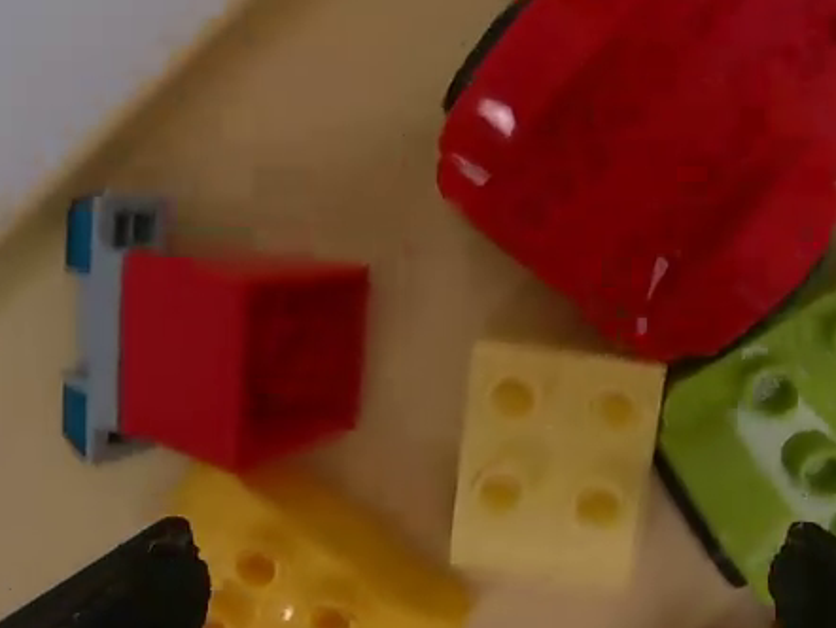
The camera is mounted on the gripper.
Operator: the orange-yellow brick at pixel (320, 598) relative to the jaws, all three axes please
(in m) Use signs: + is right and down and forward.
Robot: (-0.030, 0.036, 0.026)
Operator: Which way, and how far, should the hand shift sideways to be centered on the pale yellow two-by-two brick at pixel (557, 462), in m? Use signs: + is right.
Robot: 0.013
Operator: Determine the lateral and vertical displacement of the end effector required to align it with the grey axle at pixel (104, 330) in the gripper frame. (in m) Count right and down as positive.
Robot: (-0.069, -0.008)
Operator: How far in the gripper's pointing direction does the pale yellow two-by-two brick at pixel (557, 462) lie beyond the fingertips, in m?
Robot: 0.032
